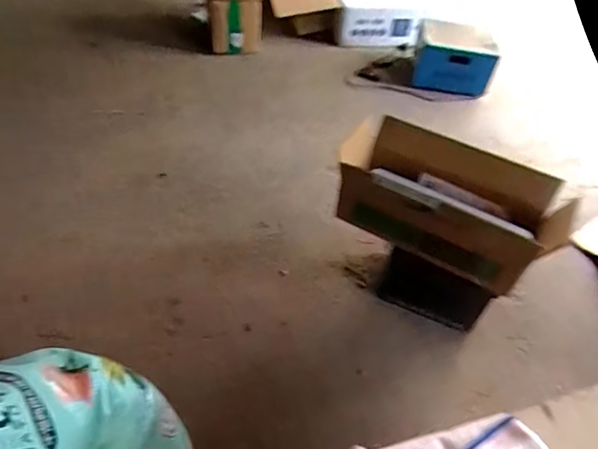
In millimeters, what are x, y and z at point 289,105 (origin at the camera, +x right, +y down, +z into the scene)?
(-29, -385, 1477)

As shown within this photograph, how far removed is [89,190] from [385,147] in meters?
0.867

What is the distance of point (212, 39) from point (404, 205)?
3.709ft

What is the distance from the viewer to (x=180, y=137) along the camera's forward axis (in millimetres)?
1310

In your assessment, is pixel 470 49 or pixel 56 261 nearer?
pixel 56 261

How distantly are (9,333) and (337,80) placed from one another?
46.25 inches

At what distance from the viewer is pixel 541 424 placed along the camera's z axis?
0.470 m

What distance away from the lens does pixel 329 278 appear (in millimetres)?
1096

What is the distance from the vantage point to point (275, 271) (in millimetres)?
1108

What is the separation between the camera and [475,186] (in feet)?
3.079

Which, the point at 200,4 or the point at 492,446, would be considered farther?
the point at 200,4

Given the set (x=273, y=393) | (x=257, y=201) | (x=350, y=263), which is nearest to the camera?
(x=273, y=393)

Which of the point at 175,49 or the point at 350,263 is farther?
the point at 175,49

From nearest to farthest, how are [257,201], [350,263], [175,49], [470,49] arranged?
1. [350,263]
2. [257,201]
3. [470,49]
4. [175,49]

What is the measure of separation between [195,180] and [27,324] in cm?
52.2

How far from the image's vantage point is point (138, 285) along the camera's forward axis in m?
1.072

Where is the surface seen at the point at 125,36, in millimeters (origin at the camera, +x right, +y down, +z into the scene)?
(-598, -647, 1570)

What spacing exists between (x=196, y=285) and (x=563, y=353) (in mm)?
839

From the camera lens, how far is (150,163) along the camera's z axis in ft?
4.151

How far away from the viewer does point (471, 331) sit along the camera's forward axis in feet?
3.213

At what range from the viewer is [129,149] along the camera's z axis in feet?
4.159

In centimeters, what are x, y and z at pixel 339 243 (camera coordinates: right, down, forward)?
(10.0, 4.8, 114.2)

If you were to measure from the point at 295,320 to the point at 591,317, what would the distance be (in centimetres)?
71.2
